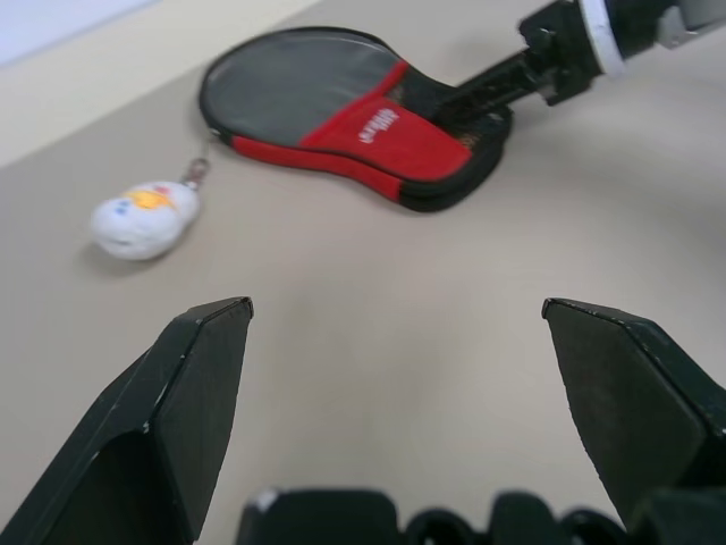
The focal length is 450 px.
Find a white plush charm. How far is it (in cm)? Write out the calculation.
Pixel: (137, 226)
Edges: (94, 234), (198, 208)
Apparent span = √((198 - 94)² + (234 - 208)²) = 107 px
Physical span ≈ 6.5 cm
Depth = focal length · physical span / apparent span = 450 · 6.5 / 107 = 27.3 cm
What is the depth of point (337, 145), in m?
0.32
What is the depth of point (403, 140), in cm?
31.7
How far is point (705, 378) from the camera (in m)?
0.07
